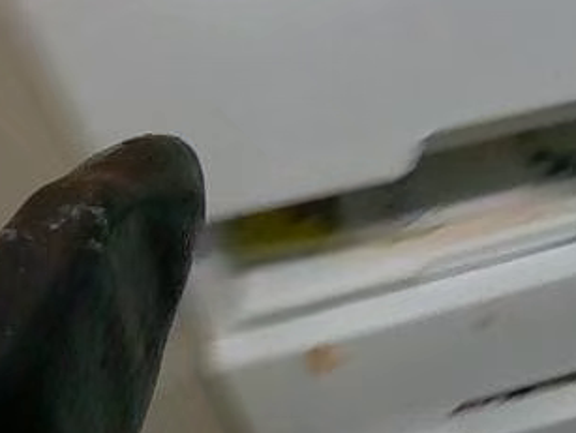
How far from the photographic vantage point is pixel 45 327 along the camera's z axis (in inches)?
2.56

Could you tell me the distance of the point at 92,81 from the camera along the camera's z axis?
342 mm

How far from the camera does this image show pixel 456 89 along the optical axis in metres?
0.351

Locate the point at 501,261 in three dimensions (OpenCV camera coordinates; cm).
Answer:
(13.9, 3.0, 48.9)

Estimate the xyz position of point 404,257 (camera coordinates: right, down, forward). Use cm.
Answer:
(7.7, 2.7, 50.1)

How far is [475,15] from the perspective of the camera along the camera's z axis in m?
0.325

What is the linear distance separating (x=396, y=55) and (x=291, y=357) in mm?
236

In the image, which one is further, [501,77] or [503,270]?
[503,270]

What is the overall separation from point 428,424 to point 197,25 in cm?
37.7

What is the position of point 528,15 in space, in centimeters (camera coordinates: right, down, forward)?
(10.7, -9.0, 32.6)

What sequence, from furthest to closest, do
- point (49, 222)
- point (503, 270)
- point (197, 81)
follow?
point (503, 270) → point (197, 81) → point (49, 222)

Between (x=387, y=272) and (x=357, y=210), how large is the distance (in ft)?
0.170

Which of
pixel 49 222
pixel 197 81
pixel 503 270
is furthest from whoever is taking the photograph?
pixel 503 270

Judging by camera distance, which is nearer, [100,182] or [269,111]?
[100,182]

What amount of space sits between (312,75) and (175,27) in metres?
0.063

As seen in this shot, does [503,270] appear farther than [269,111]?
Yes

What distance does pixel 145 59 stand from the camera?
1.097 feet

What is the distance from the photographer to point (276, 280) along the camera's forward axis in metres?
0.512

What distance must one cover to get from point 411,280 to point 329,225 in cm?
6.9

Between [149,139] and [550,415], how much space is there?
0.553m

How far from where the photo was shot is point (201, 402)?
503mm

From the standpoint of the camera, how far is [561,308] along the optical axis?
505 millimetres

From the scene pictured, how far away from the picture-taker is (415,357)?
0.520 m
